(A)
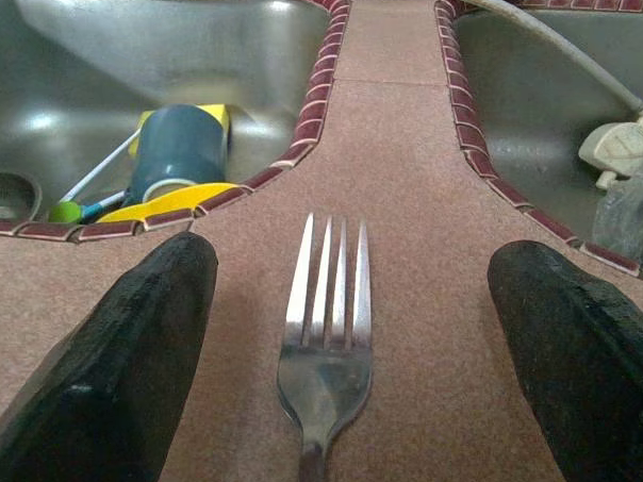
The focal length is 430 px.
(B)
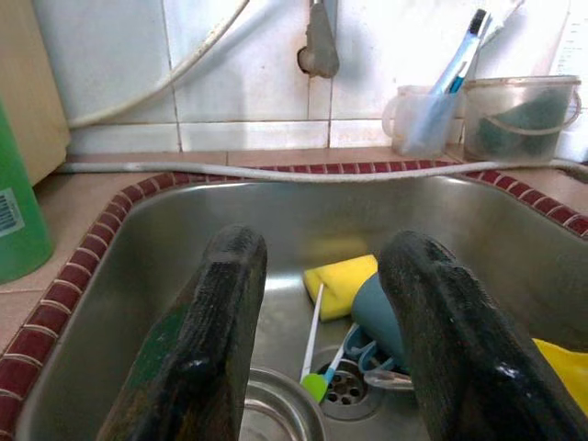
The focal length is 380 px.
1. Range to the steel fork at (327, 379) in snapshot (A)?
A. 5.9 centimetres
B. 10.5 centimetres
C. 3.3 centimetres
B
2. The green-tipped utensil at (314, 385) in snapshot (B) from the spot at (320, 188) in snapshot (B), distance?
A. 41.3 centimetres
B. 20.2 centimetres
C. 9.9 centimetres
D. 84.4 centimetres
B
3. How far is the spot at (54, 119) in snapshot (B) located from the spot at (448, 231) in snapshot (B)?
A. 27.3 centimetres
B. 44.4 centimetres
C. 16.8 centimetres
B
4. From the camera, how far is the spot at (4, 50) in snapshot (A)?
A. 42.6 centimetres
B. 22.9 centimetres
A
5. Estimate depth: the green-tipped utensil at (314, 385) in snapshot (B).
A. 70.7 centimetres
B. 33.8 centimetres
B
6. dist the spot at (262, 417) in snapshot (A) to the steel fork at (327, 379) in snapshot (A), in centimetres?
1.8 centimetres
